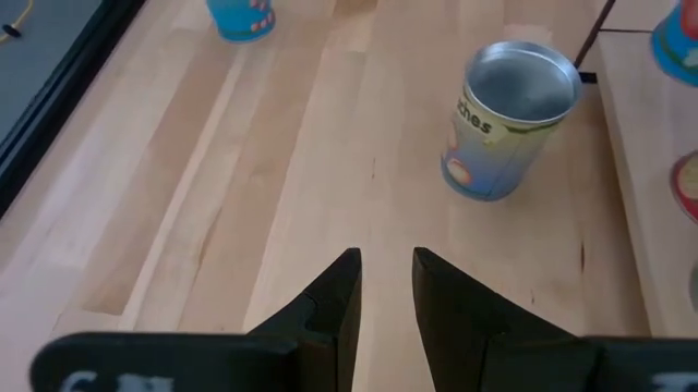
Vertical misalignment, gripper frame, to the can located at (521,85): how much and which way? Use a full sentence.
Looking through the wrist camera, the vertical separation between the gripper's forward line and the can located at (521,85) is 0.048 m up.
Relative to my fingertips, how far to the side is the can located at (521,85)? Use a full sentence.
The side-to-side move that centers the gripper on the can located at (521,85) is 0.093 m right.
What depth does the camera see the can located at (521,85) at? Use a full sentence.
The can located at (521,85) sits 0.213 m from the camera.
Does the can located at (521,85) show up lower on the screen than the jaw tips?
No.
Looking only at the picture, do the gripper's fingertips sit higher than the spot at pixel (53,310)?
Yes.
